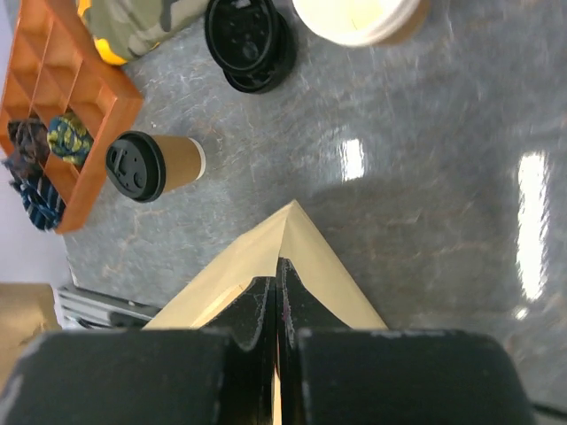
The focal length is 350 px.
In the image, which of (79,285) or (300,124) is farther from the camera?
(79,285)

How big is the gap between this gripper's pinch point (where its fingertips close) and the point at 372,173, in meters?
0.246

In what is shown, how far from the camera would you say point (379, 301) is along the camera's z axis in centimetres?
39.6

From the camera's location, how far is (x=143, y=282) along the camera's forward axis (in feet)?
2.084

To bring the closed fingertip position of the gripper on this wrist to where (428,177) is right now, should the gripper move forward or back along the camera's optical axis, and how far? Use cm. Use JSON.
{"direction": "forward", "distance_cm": 18.9}

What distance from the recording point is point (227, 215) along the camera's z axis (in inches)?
19.19

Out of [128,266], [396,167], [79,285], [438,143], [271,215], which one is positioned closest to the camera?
[438,143]

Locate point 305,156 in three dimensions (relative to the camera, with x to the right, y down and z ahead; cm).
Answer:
(2.7, -6.6, 40.3)

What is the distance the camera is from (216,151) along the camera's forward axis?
0.471 metres

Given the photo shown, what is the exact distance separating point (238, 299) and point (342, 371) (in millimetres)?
67

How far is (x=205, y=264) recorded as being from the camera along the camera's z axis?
1.754 ft

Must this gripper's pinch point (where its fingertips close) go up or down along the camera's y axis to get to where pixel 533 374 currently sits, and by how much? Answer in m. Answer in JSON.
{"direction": "down", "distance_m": 0.134}

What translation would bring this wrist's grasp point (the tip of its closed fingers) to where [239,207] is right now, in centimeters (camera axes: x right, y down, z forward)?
(-5.5, -2.8, 32.3)

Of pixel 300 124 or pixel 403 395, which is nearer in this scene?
pixel 403 395

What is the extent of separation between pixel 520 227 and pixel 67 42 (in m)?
0.676

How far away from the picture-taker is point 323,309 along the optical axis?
8.9 cm

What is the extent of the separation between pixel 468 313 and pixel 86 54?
1.959 ft

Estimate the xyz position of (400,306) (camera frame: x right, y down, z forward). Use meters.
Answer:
(0.132, 0.104, 0.384)

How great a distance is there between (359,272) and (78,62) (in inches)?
22.26

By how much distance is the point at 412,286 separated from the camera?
1.221 feet

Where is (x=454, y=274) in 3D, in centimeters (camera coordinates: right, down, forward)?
(17.4, 6.1, 34.6)

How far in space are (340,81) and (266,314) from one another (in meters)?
0.325

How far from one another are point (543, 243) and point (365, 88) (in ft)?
0.709

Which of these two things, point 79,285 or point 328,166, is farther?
point 79,285

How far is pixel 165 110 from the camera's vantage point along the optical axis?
0.502 m

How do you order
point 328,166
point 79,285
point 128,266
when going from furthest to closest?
point 79,285 > point 128,266 > point 328,166

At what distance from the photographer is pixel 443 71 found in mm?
310
